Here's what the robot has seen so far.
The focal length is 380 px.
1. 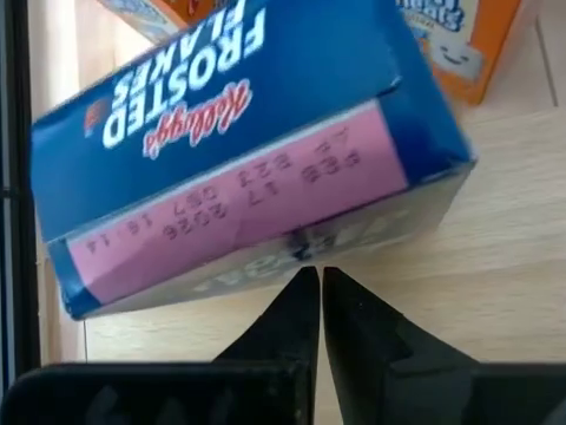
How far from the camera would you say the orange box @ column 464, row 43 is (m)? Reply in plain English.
It's roughly 0.151 metres from the lens.

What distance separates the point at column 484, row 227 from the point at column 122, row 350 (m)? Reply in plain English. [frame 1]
About 0.192 metres, straight-line.

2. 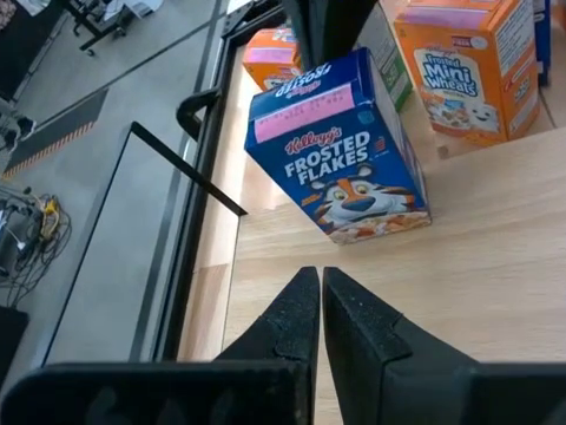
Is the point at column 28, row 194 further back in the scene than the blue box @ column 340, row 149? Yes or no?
Yes.

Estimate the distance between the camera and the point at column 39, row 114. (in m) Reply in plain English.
About 4.098 metres.

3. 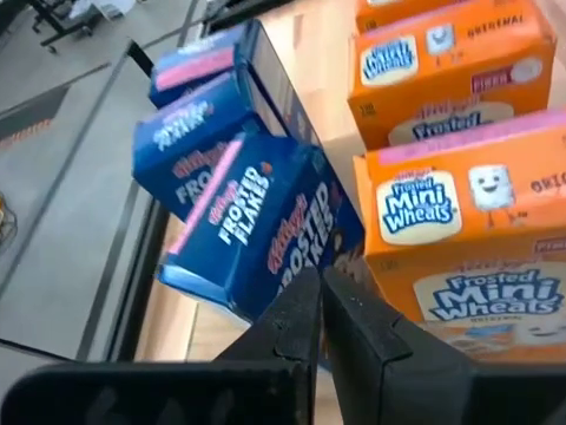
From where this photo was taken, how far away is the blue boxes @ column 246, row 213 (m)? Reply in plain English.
About 0.142 metres from the camera.

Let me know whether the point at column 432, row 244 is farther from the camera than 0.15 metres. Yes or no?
No.

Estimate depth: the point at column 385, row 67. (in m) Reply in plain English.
0.150 metres.

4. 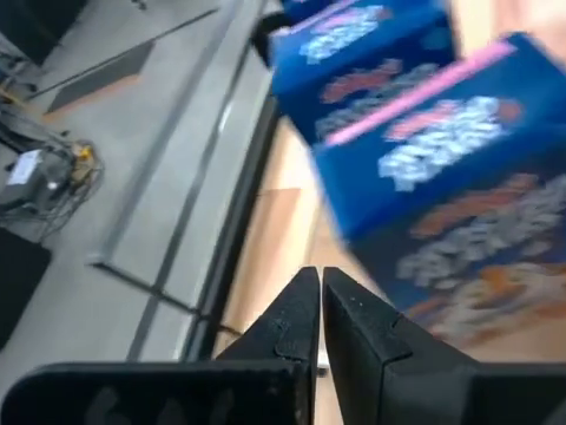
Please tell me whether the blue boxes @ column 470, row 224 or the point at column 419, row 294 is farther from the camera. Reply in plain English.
The point at column 419, row 294 is the farther one.

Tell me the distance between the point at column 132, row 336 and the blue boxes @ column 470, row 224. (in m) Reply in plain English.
Roughly 1.752 metres.

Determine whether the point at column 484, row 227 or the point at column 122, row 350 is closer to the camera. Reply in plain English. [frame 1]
I'd say the point at column 484, row 227.

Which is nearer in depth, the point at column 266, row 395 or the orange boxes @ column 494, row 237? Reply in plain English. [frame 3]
the point at column 266, row 395

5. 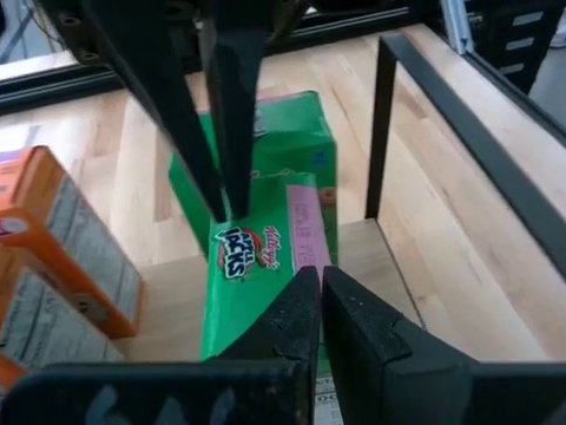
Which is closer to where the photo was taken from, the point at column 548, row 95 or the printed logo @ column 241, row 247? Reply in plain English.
The printed logo @ column 241, row 247 is closer.

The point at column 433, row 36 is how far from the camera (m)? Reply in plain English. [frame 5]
Maybe 0.555 metres.

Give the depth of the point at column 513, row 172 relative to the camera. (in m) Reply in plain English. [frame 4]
Approximately 0.093 metres.

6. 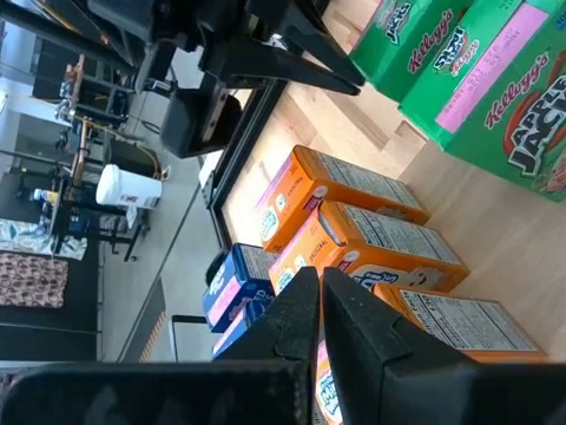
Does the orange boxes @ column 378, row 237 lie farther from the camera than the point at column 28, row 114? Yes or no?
No.

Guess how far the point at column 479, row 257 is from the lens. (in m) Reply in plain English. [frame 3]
0.109 metres.

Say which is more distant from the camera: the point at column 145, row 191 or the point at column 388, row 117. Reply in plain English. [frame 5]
The more distant is the point at column 145, row 191.

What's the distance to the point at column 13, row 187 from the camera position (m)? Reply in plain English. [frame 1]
That's 0.293 metres.

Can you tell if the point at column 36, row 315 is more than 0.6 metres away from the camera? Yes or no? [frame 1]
No.

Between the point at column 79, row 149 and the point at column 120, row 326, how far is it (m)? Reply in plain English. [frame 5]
It's about 0.318 metres.

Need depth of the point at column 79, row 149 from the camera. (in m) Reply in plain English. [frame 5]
Its depth is about 0.469 metres.

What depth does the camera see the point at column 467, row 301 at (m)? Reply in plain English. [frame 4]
0.141 metres or so.

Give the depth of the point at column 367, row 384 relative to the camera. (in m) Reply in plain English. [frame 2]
Estimated at 0.064 metres.

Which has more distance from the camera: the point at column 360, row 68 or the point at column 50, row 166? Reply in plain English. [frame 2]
The more distant is the point at column 50, row 166.

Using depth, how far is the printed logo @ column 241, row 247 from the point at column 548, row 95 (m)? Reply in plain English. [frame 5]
Around 2.135 metres, point to point.

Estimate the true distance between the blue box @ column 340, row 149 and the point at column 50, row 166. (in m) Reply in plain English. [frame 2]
About 3.629 metres apart.

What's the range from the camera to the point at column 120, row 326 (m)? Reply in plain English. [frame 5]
Maybe 0.231 metres.

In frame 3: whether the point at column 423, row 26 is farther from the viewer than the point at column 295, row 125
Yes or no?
No.

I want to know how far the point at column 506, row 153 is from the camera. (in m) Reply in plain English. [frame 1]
Somewhere near 0.153 metres.

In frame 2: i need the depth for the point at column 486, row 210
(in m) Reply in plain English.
Around 0.242 metres.

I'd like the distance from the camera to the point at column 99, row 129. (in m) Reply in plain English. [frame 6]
5.002 metres.

